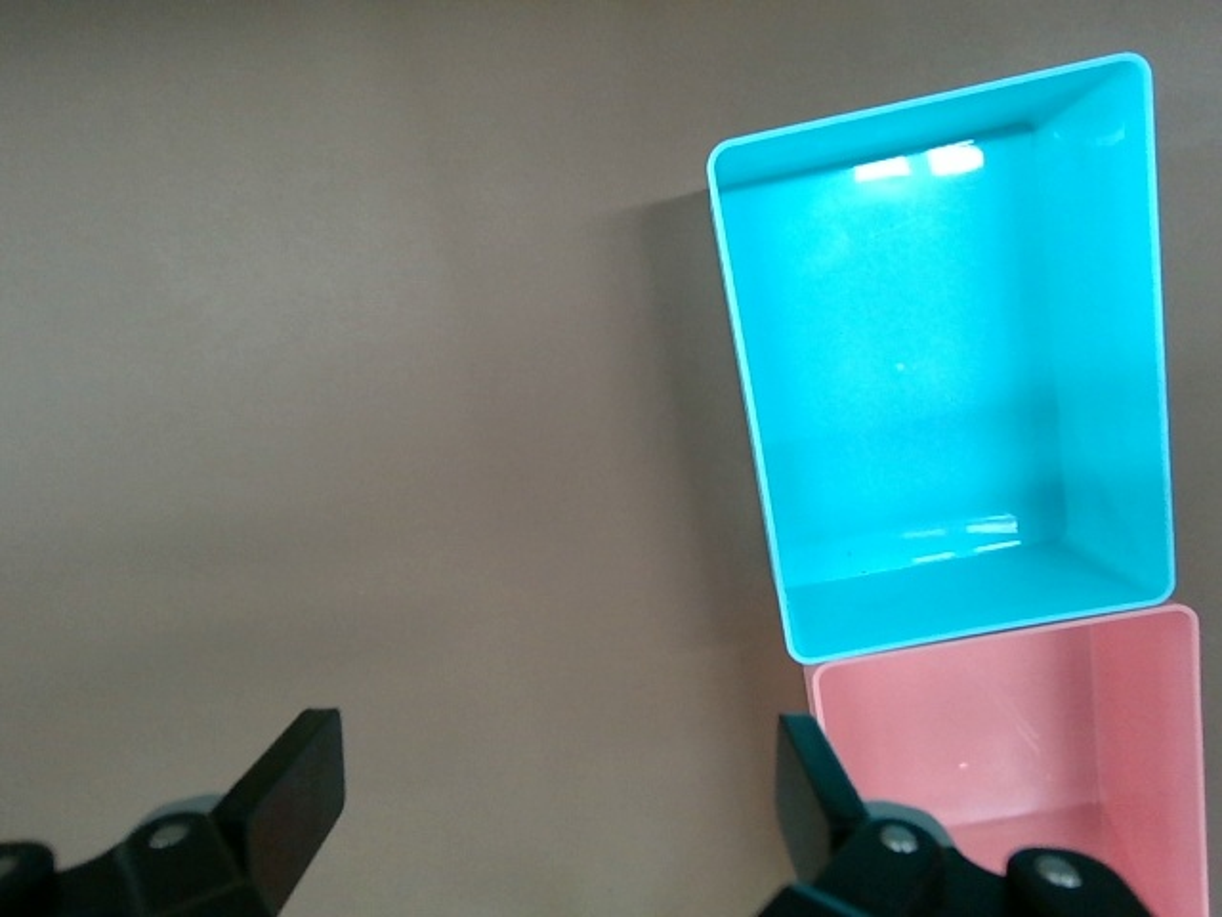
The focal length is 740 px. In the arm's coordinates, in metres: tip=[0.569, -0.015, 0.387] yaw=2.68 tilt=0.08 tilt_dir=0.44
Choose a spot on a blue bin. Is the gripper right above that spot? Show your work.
Blue bin: at (919, 365)
Spot straight below the gripper: (623, 447)
Error right in the picture ≈ 0.213 m
Error up in the picture ≈ 0.058 m
Picture right, in the arm's axes = (cos(yaw), sin(yaw)) = (cos(2.68), sin(2.68)) = (-0.895, 0.445)
Picture up, in the arm's axes = (-sin(yaw), cos(yaw)) = (-0.445, -0.895)
Move = error right * picture right + error up * picture up = 0.213 * (-0.895, 0.445) + 0.058 * (-0.445, -0.895) = (-0.216, 0.043) m
New position = tip + move = (0.569, -0.015) + (-0.216, 0.043) = (0.353, 0.028) m
Distance to move = sqrt((-0.216)^2 + 0.043^2) = 0.220 m
Lined up (within 0.02 m)? 0.220 >= 0.02, so no
